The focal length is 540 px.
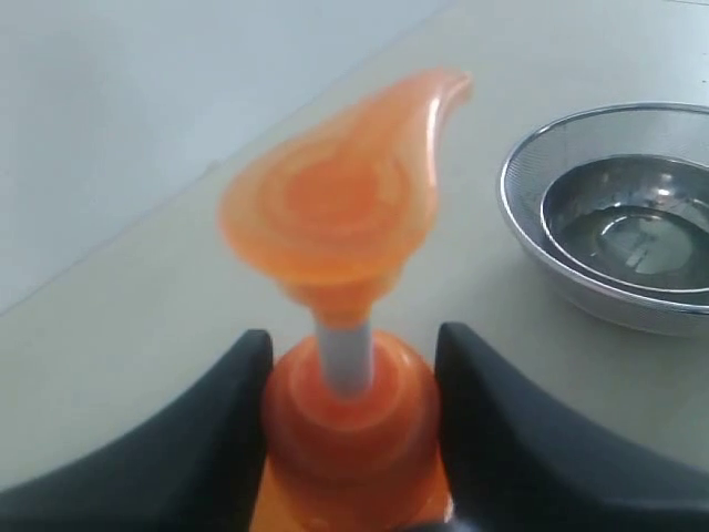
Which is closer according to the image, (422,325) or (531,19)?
(422,325)

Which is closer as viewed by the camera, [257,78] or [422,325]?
[422,325]

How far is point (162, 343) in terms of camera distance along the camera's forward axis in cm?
45.0

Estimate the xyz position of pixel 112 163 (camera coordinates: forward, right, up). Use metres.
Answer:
(0.531, -0.231, 0.075)

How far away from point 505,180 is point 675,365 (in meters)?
0.171

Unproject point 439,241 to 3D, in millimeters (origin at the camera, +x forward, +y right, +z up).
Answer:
(483, 78, 0)

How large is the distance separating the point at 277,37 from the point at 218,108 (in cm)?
10.5

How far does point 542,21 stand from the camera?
2.492 ft

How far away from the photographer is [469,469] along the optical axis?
0.338ft

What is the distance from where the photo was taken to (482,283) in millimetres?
439

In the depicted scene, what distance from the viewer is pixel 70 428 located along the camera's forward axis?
1.329 feet

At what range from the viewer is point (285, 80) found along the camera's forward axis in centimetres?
64.7

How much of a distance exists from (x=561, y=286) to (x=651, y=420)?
0.315 feet

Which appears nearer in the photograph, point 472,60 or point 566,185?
point 566,185

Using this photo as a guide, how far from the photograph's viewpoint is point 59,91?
0.469 metres

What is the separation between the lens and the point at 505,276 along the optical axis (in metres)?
0.441

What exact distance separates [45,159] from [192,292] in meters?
0.173

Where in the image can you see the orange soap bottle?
(352, 427)

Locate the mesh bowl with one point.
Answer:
(532,238)
